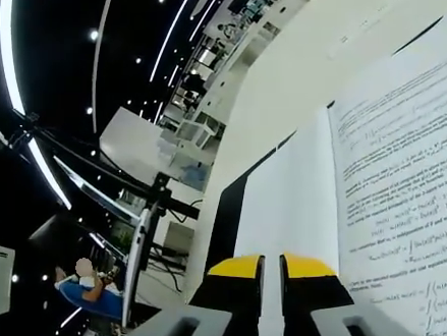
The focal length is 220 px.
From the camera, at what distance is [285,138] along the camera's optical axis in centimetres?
30.3

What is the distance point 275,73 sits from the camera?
512mm

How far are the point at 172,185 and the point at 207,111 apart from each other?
1370mm

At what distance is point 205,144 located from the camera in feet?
10.691

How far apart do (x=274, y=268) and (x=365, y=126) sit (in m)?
0.160

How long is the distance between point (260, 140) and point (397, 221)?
0.310 meters

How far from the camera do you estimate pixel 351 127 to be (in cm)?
16.7

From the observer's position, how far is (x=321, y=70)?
289 mm

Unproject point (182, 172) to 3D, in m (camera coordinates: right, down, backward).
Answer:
(-0.786, 0.089, -4.083)

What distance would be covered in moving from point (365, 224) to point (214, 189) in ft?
1.428

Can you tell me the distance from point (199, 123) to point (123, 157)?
2091 millimetres

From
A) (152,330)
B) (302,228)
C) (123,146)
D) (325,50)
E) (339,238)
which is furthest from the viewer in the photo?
(123,146)

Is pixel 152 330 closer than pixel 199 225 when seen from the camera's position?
Yes

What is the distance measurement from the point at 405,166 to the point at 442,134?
35 mm

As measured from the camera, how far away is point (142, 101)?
5326 mm

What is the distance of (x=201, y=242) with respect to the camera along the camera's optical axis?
17.93 inches

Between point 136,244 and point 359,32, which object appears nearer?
point 359,32

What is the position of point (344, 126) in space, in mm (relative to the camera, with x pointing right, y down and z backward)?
(112, -39, -176)

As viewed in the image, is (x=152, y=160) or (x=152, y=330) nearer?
(x=152, y=330)

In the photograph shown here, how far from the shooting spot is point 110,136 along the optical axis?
4.133 meters

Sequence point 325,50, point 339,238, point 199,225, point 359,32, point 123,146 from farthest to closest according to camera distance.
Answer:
point 123,146, point 199,225, point 325,50, point 359,32, point 339,238

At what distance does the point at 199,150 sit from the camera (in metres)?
3.432

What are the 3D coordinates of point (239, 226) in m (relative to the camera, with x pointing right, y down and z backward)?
(0.022, 0.088, -0.313)
